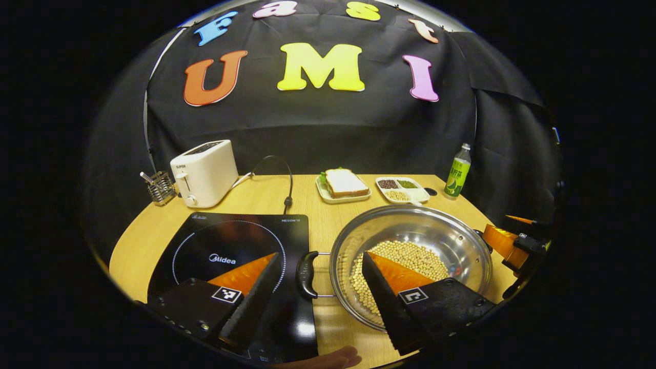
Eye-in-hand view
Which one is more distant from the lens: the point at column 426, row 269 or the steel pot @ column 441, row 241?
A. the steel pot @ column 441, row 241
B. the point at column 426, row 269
A. the steel pot @ column 441, row 241
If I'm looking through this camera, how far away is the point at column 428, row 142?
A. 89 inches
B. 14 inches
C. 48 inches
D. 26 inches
D. 26 inches
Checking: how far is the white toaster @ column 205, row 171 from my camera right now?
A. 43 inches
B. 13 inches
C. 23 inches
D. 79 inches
B. 13 inches
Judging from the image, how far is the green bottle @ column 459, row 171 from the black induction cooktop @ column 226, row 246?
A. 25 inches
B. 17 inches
A. 25 inches
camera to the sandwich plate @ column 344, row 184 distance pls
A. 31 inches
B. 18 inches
B. 18 inches
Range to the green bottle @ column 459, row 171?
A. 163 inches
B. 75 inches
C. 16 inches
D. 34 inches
C. 16 inches
